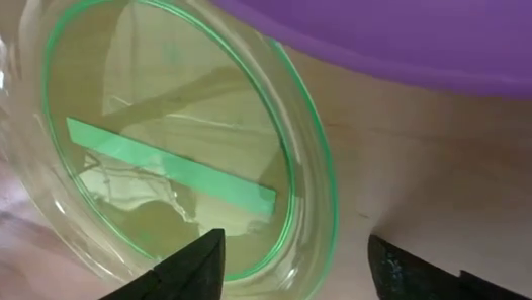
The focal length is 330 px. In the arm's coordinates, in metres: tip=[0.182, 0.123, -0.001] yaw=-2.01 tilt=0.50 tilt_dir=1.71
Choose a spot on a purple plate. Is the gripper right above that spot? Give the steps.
Purple plate: pixel (489, 47)
Going straight down, the gripper lands at: (297, 229)
Offset right in the picture ≈ 0.036 m
Offset up in the picture ≈ 0.063 m
Picture right, in the arm's axes = (cos(yaw), sin(yaw)) = (cos(-2.01), sin(-2.01)) = (-0.425, -0.905)
Picture up, in the arm's axes = (-sin(yaw), cos(yaw)) = (0.905, -0.425)
Move = offset right * picture right + offset up * picture up = 0.036 * (-0.425, -0.905) + 0.063 * (0.905, -0.425) = (0.042, -0.059) m
Goal = tip + move = (0.182, 0.123) + (0.042, -0.059) = (0.224, 0.064) m
Length of the move = sqrt(0.042^2 + (-0.059)^2) = 0.072 m
Lined up (within 0.02 m)? 0.072 >= 0.02, so no
